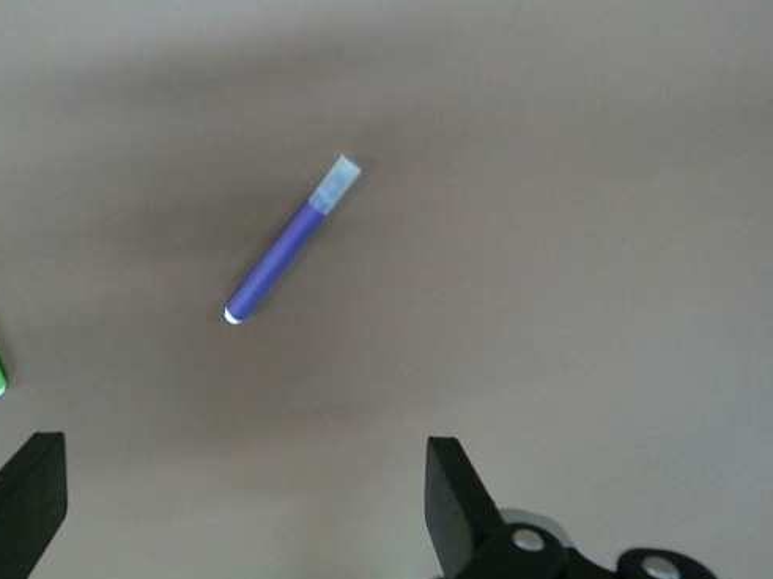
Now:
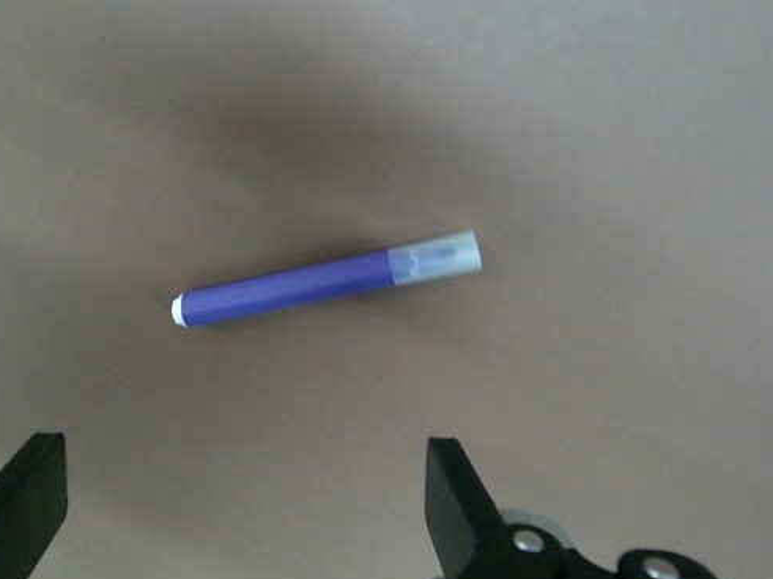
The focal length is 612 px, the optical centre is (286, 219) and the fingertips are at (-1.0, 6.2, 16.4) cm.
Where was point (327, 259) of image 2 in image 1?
[283, 228]
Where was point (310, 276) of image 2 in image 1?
[281, 244]
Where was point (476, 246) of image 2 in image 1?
[348, 161]
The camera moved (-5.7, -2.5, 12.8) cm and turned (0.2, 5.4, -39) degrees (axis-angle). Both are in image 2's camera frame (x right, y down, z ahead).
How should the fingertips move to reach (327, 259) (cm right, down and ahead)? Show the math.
Same point in image 1: (283, 228)
Lens distortion: small
With the camera's turn undone = (283, 228) rotated by (-0.2, -5.4, 39) degrees = (224, 207)
Parallax in x = 224 - 327 = -103 px
Pixels from centre = 224 - 286 = -62 px
Depth = (focal length × move right - pixels from centre × move ahead) / parallax = (612 × (-5.7) - (-62) × 12.8) / (-103) = (-3488.4 - (-793.6)) / (-103) = -2694.8 / (-103) = 26.2 cm
Right of the camera = (x - centre x) × depth / focal length = (327 - 286) × 26.2 / 612 = 1.8 cm
Down from the camera = (y - centre y) × depth / focal length = (259 - 219) × 26.2 / 612 = 1.7 cm
From the fingertips = (right, down, depth) - fingertips = (1.8, 1.7, 26.2) - (-1.0, 6.2, 16.4) = (2.8, -4.5, 9.8) cm
If I closed now, would that point be between the fingertips? no
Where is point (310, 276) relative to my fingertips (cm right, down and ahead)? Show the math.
Same point in image 1: (281, 244)
Lens distortion: small
With the camera's turn undone = (281, 244) rotated by (-0.2, -5.4, 39) degrees = (212, 218)
Parallax in x = 212 - 310 = -98 px
Pixels from centre = 212 - 286 = -74 px
Depth = (focal length × move right - pixels from centre × move ahead) / parallax = (612 × (-5.7) - (-74) × 12.8) / (-98) = (-3488.4 - (-947.2)) / (-98) = -2541.2 / (-98) = 25.9 cm
Right of the camera = (x - centre x) × depth / focal length = (310 - 286) × 25.9 / 612 = 1.0 cm
Down from the camera = (y - centre y) × depth / focal length = (276 - 219) × 25.9 / 612 = 2.4 cm
From the fingertips = (right, down, depth) - fingertips = (1.0, 2.4, 25.9) - (-1.0, 6.2, 16.4) = (2.0, -3.8, 9.5) cm
If I closed now, would that point be between the fingertips? no
